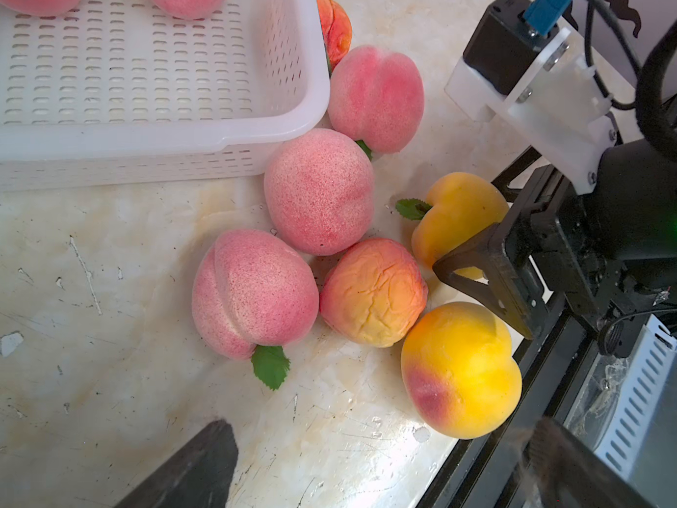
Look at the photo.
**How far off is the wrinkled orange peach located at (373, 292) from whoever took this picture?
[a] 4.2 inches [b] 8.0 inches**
[b] 8.0 inches

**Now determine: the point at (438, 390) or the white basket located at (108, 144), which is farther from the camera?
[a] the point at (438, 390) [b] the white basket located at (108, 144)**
[a] the point at (438, 390)

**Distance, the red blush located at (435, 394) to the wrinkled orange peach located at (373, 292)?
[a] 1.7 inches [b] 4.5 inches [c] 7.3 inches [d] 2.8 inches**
[d] 2.8 inches

